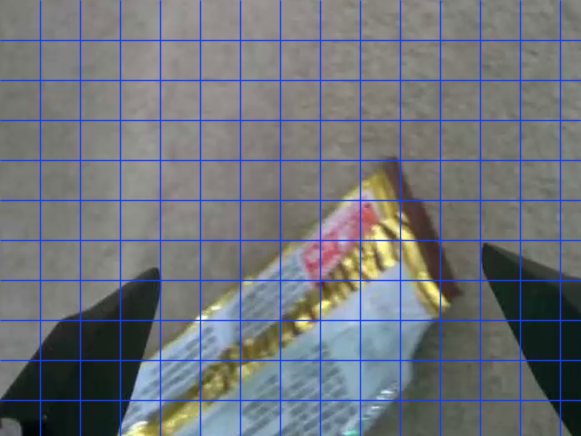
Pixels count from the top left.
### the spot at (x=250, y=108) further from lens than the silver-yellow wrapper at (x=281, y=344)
yes

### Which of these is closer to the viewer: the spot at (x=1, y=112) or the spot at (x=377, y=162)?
the spot at (x=377, y=162)

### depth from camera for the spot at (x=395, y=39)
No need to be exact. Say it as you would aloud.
eighteen centimetres

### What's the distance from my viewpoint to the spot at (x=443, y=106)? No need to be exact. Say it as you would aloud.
seventeen centimetres

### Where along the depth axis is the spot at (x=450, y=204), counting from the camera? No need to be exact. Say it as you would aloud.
sixteen centimetres

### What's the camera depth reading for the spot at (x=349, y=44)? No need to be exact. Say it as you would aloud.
nineteen centimetres

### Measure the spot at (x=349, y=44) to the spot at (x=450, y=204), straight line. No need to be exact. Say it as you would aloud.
seven centimetres

